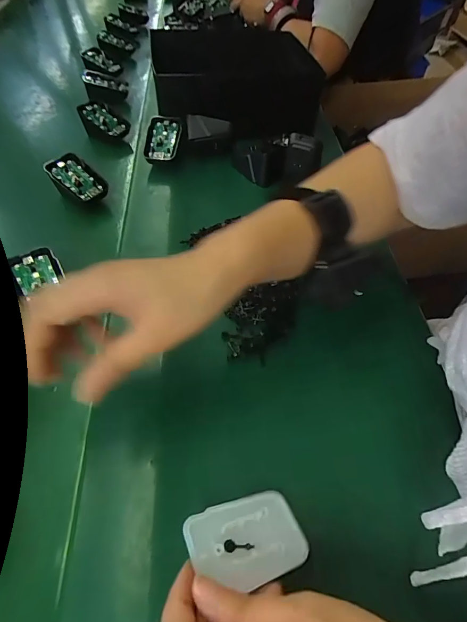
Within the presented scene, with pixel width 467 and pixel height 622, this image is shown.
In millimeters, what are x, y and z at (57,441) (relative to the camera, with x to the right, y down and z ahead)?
(-137, 102, 281)

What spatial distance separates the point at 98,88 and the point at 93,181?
237mm

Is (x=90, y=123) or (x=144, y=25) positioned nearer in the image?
(x=90, y=123)

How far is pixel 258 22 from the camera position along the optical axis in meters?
0.750

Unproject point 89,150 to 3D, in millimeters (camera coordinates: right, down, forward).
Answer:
(-202, -224, 503)

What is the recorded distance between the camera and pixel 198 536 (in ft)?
0.672

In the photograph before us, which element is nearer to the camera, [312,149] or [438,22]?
[312,149]

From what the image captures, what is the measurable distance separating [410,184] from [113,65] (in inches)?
22.92

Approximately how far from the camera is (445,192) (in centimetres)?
25.8

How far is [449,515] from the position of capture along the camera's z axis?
16.5cm

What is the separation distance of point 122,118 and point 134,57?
266 millimetres

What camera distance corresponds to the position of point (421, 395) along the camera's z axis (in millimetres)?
293

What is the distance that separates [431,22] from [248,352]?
138.5 cm

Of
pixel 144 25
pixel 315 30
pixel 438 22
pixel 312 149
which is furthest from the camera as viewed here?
pixel 438 22

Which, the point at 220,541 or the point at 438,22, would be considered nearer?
the point at 220,541

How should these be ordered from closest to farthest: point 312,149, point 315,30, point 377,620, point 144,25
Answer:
point 377,620, point 312,149, point 315,30, point 144,25

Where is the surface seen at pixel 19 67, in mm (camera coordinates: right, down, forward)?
(-596, -679, 1003)

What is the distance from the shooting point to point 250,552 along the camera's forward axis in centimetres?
20.4

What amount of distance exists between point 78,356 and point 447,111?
288mm

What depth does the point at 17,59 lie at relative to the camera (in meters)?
0.984

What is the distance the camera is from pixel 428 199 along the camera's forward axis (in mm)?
268

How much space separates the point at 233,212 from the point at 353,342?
0.779 feet

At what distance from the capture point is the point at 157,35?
542 mm
